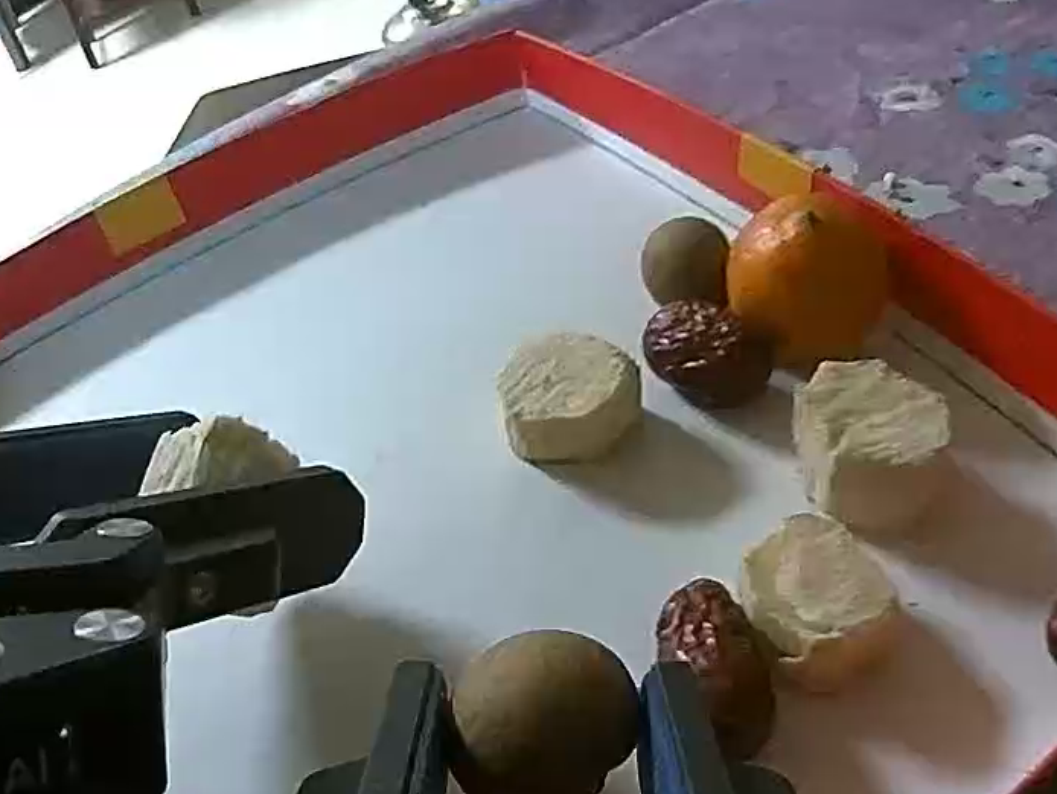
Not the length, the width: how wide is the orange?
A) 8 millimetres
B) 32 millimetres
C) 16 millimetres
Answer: B) 32 millimetres
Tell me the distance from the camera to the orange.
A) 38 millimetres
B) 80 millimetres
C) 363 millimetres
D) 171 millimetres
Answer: D) 171 millimetres
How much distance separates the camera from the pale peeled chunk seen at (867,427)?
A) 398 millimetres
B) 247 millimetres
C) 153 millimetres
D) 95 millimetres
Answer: C) 153 millimetres
